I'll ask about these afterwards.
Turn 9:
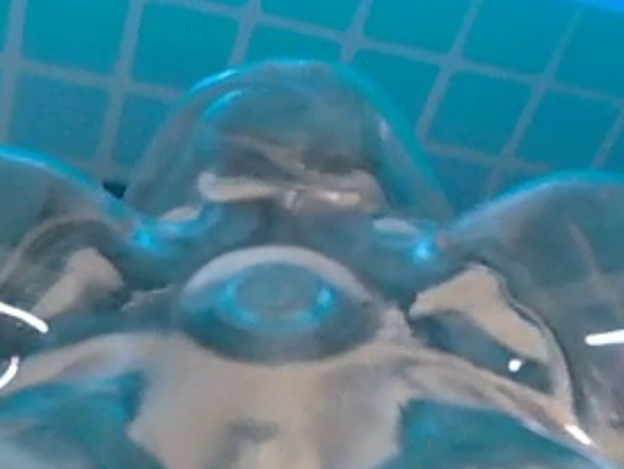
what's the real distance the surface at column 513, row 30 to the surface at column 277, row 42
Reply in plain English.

Straight-line distance, the surface at column 513, row 30 to the surface at column 277, row 42: 3 inches.

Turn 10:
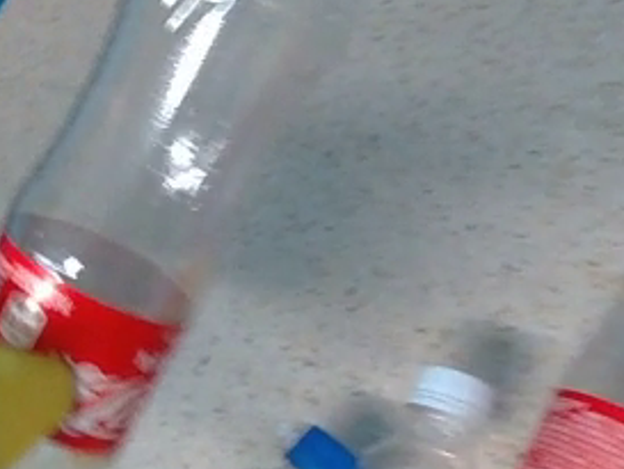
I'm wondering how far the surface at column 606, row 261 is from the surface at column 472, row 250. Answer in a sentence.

The Euclidean distance from the surface at column 472, row 250 to the surface at column 606, row 261 measures 2 inches.

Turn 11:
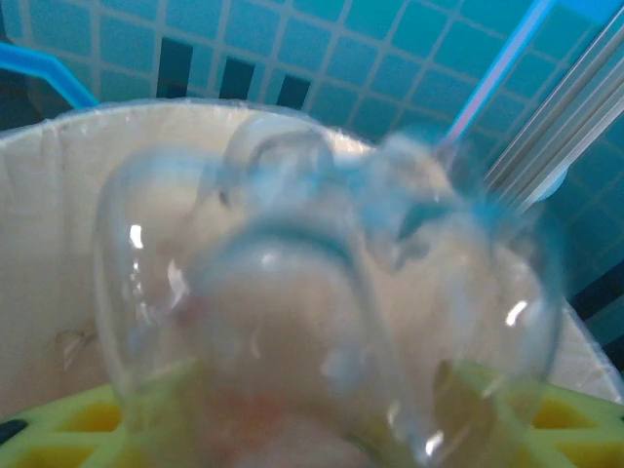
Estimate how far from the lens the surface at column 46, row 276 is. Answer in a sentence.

Looking through the camera, the surface at column 46, row 276 is about 7 inches away.

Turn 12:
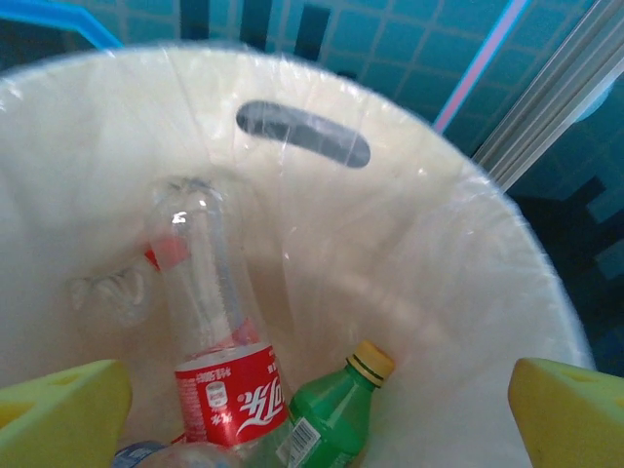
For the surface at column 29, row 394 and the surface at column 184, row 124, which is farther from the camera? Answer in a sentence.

Of the surface at column 29, row 394 and the surface at column 184, row 124, the one sitting further away is the surface at column 184, row 124.

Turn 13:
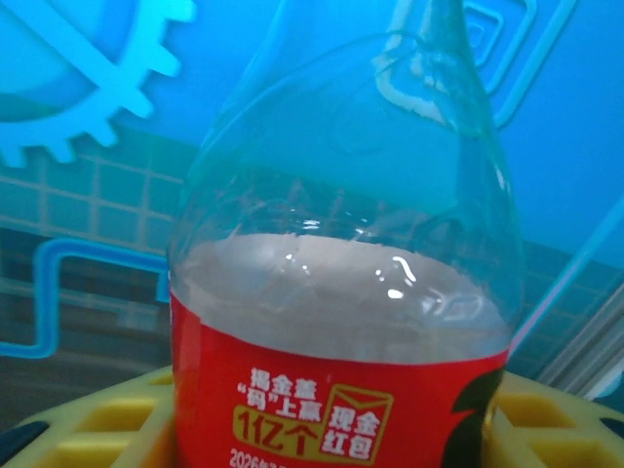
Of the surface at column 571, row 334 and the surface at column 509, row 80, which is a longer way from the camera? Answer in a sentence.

As for the surface at column 571, row 334 and the surface at column 509, row 80, the farther away is the surface at column 571, row 334.

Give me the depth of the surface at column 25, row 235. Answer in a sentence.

The distance between the lens and the surface at column 25, row 235 is 12 inches.

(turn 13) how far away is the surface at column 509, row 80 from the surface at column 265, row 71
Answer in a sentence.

The straight-line distance between the surface at column 265, row 71 and the surface at column 509, row 80 is 7 inches.

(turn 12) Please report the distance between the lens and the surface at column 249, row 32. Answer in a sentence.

The distance from the camera to the surface at column 249, row 32 comes out to 11 inches.

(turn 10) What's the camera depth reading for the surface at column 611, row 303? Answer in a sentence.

The photo places the surface at column 611, row 303 at a depth of 14 inches.

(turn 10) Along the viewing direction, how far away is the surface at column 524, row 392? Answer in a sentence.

The camera sees the surface at column 524, row 392 at a depth of 14 inches.

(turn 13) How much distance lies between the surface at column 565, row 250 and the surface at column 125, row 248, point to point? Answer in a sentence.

A string stretched from the surface at column 565, row 250 to the surface at column 125, row 248 would measure 16 inches.

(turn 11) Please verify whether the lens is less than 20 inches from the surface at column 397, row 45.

Yes.

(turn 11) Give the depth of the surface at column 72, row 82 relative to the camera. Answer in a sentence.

The photo places the surface at column 72, row 82 at a depth of 10 inches.

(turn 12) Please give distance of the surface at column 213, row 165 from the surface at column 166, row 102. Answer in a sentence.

The vector from the surface at column 213, row 165 to the surface at column 166, row 102 has a length of 2 inches.

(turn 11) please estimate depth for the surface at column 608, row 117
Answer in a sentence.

The distance between the lens and the surface at column 608, row 117 is 12 inches.

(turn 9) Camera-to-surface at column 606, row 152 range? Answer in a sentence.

The surface at column 606, row 152 sits 14 inches from the camera.

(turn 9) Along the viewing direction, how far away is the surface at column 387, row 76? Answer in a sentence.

Judging by eye, the surface at column 387, row 76 is 13 inches from the camera.

